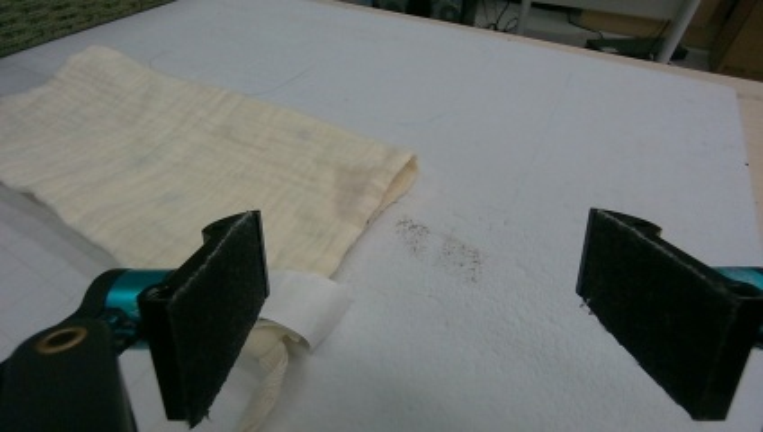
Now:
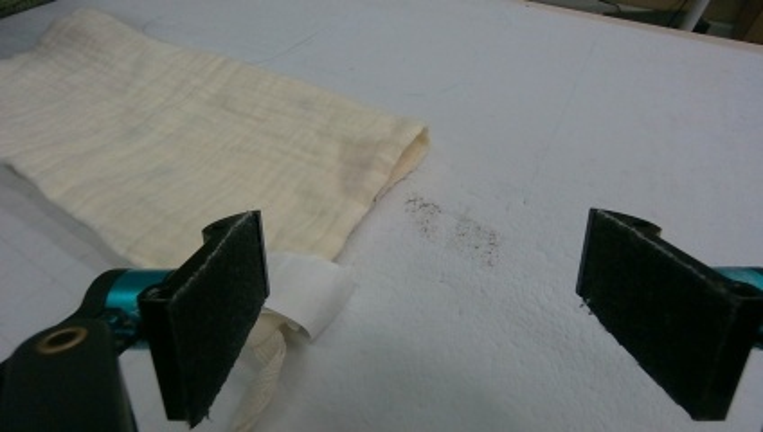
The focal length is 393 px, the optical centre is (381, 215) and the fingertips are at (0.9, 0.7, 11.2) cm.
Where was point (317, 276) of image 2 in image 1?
[316, 292]
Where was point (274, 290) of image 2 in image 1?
[275, 297]
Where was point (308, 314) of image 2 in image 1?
[308, 326]
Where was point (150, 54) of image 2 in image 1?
[157, 88]
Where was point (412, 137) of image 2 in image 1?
[403, 164]
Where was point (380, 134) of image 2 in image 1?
[373, 162]
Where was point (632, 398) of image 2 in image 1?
[601, 399]
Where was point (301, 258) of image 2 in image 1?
[301, 275]
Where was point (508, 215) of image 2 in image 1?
[490, 234]
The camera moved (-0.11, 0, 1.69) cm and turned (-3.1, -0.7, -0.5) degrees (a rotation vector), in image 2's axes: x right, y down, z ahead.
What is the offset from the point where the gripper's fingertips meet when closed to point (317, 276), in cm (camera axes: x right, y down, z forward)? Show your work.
Same point in image 1: (316, 292)
Lens distortion: small
Corrected for the turn = (316, 292) rotated by (3.1, 0.7, 0.5) degrees = (321, 269)
Shift in y = 269 - 276 = -7 px, too small to triangulate
Depth by eye ≈ 15.0 cm
Right of the camera = (x - centre x) × depth / focal length = (317 - 381) × 15.0 / 393 = -2.4 cm
Down from the camera = (y - centre y) × depth / focal length = (276 - 215) × 15.0 / 393 = 2.3 cm
From the fingertips = (right, down, depth) - fingertips = (-2.4, 2.3, 15.0) - (0.9, 0.7, 11.2) = (-3.3, 1.6, 3.8) cm
Between the fingers? no
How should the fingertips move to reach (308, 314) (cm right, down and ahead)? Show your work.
Same point in image 1: (308, 326)
Lens distortion: small
Corrected for the turn = (308, 326) rotated by (3.1, 0.7, 0.5) degrees = (313, 303)
Shift in y = 303 - 314 = -11 px
Pixels from centre = 303 - 215 = 88 px
Depth = (focal length × move down - pixels from centre × move ahead) / shift = (393 × 0 - 88 × 1.69) / (-11) = (0 - 148.72) / (-11) = -148.72 / (-11) = 13.5 cm
Right of the camera = (x - centre x) × depth / focal length = (308 - 381) × 13.5 / 393 = -2.5 cm
Down from the camera = (y - centre y) × depth / focal length = (314 - 215) × 13.5 / 393 = 3.4 cm
From the fingertips = (right, down, depth) - fingertips = (-2.5, 3.4, 13.5) - (0.9, 0.7, 11.2) = (-3.4, 2.7, 2.3) cm
Between the fingers? no
